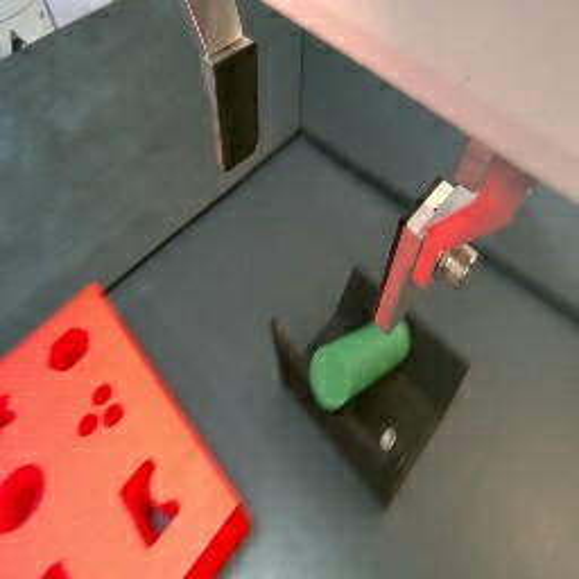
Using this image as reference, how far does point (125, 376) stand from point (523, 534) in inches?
12.56

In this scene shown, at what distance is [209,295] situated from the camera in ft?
1.294

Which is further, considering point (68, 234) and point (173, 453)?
point (68, 234)

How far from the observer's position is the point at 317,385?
9.89 inches

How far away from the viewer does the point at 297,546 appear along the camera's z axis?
0.267m

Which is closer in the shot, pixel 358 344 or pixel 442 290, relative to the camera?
pixel 358 344

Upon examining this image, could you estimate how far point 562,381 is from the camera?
0.303 meters

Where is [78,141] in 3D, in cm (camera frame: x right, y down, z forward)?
(-23.0, -12.7, 39.4)

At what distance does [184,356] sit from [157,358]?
1.14 inches

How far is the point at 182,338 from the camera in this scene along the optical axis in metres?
0.371

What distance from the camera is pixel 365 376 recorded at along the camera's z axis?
9.89 inches

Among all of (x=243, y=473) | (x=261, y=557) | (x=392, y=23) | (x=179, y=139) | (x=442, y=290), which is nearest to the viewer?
(x=392, y=23)

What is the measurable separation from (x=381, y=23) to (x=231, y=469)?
283mm

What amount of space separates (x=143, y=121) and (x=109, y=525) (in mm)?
333

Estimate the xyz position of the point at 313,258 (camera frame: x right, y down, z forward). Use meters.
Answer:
(0.035, -0.028, 0.403)

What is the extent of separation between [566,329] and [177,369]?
0.371 meters

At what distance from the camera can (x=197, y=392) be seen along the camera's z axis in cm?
33.9

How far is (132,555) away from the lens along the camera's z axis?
0.230 m

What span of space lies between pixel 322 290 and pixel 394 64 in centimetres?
31.0

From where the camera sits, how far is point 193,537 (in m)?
0.231

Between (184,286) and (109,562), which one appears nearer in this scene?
(109,562)

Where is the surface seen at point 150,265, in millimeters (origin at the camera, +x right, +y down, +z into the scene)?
(-160, -24, 427)

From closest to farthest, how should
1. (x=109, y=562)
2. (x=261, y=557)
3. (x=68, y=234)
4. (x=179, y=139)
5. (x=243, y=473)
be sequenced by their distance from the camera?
(x=109, y=562)
(x=261, y=557)
(x=243, y=473)
(x=68, y=234)
(x=179, y=139)
